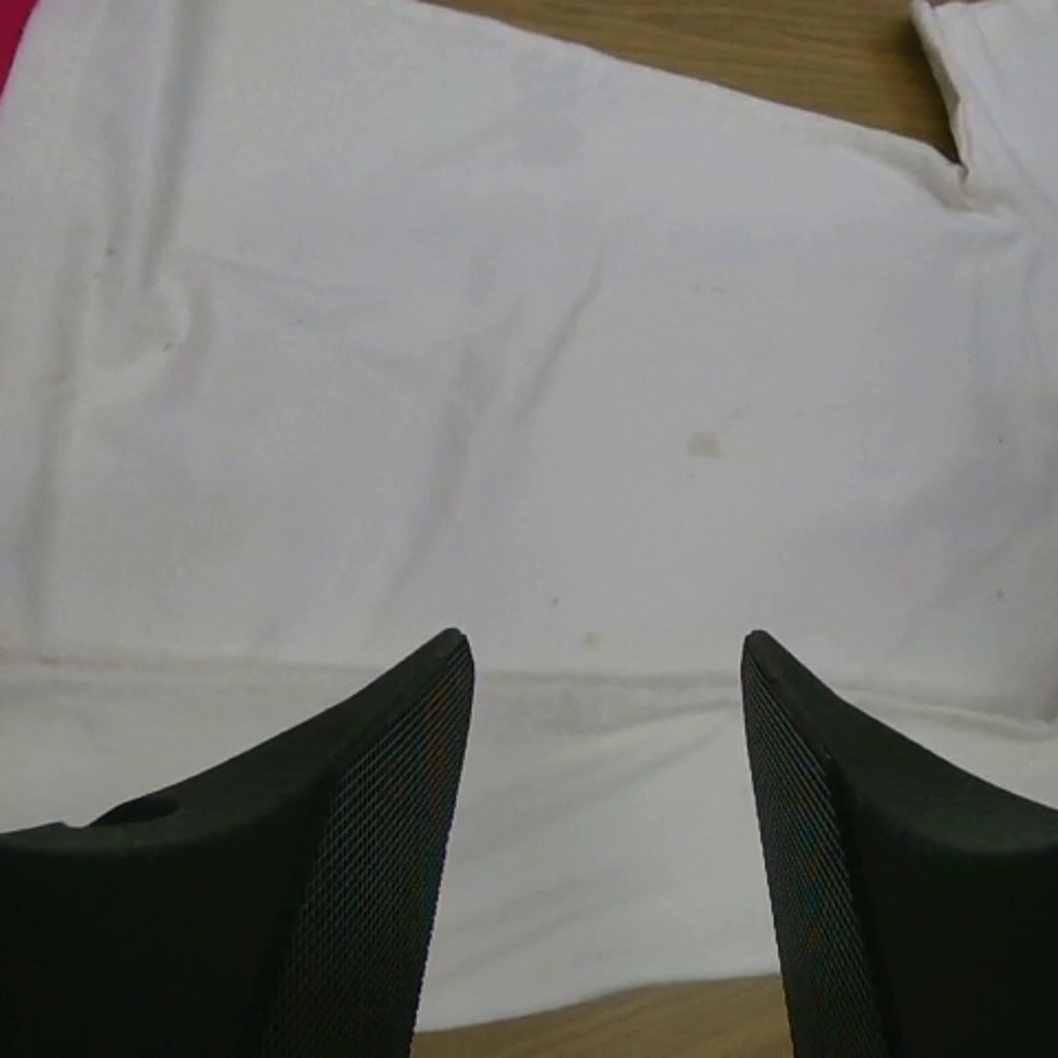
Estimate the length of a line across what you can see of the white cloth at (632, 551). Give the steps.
Real size ≈ 36.6 cm
Edges: (632, 67), (632, 984)
Size in pixels = 984 − 67 = 917 px
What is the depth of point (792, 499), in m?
0.360
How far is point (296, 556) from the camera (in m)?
0.283
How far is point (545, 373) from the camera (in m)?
0.329
